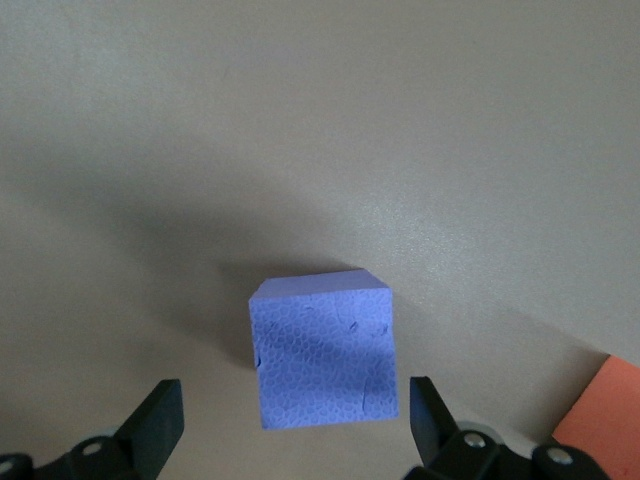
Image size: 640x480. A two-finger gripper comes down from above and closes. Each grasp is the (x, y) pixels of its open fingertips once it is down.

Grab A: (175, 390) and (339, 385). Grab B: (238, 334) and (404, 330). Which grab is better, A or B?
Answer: B

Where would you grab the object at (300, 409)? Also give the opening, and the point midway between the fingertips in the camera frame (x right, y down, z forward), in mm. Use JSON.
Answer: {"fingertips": [[240, 344], [403, 331]], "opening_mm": 83, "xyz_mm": [0, 49, 196]}

